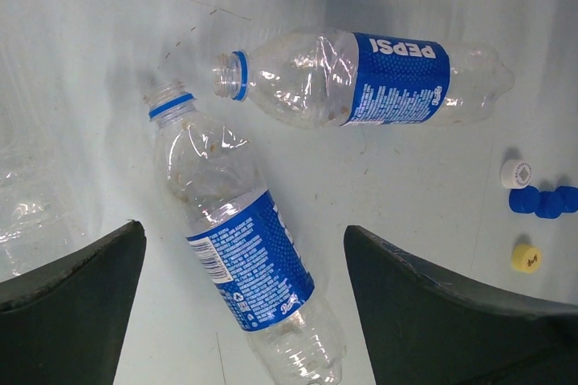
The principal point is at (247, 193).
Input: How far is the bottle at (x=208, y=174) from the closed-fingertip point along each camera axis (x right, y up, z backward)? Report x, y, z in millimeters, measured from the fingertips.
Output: -24, 31, -88
